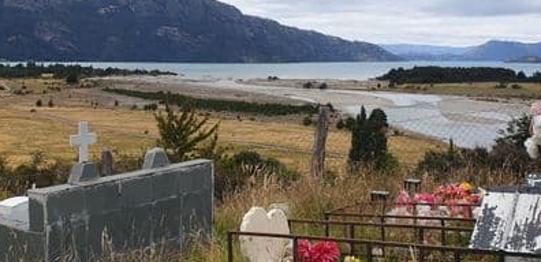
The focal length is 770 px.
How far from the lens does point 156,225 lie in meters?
8.47

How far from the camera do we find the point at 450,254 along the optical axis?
6.52 meters

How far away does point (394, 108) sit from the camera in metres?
76.9

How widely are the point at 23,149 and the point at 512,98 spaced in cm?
4213

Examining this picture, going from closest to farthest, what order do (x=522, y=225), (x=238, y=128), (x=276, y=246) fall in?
(x=522, y=225)
(x=276, y=246)
(x=238, y=128)

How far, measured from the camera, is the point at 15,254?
7225 millimetres

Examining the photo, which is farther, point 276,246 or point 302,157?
point 302,157

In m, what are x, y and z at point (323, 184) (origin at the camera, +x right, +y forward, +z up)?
(0.79, 11.64, -0.82)

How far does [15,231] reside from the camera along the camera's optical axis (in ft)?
23.7

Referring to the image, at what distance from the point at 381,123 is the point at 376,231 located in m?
21.5

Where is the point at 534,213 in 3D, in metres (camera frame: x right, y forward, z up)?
(1.77, 5.22, -0.56)

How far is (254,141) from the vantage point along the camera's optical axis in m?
54.4

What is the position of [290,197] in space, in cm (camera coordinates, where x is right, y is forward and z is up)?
(27, 1064, -92)

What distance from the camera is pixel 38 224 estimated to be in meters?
7.04

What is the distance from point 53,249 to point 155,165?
2.15 metres

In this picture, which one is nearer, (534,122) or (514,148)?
(534,122)

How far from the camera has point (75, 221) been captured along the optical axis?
7.34m

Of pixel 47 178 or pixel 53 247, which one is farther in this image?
pixel 47 178

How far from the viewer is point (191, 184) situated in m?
9.11

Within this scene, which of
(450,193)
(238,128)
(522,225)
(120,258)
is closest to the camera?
(522,225)

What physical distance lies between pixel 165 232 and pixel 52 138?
183ft

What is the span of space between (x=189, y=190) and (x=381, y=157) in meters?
16.1

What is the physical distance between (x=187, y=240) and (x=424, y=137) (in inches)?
1608
